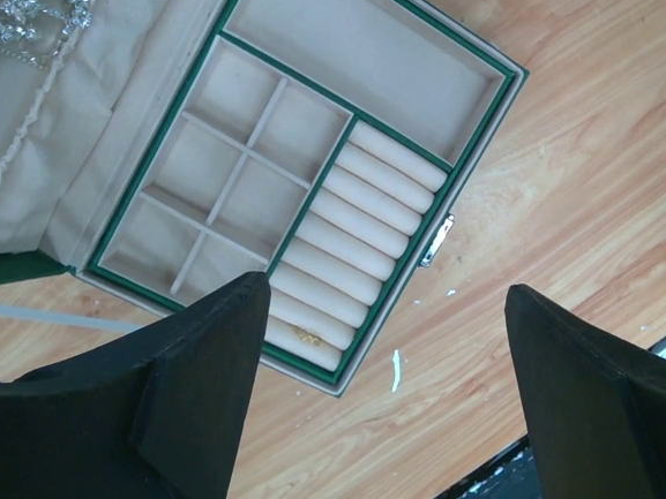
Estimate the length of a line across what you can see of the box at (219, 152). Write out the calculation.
True span ≈ 20.7 cm
Opposite edges: (43, 73), (429, 247)
Span in pixels = √((429 − 43)² + (247 − 73)²) = 423 px
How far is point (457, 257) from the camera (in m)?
0.365
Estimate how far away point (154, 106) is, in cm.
26.1
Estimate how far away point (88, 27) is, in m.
0.213
